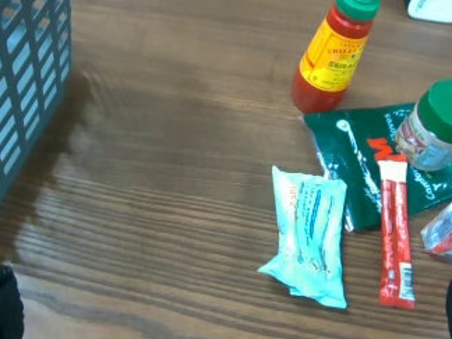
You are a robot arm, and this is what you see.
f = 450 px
With the camera held level facing south, which way from centre lies the yellow label at 328,64, east or west?
(A) east
(B) west
B
Starting from the middle of the photo, should the arm slide left or right to touch the yellow label at 328,64?
(A) right
(B) left
A
Would the horizontal pixel coordinate of the centre be smaller than that of the barcode at 405,267?
(A) yes
(B) no
A
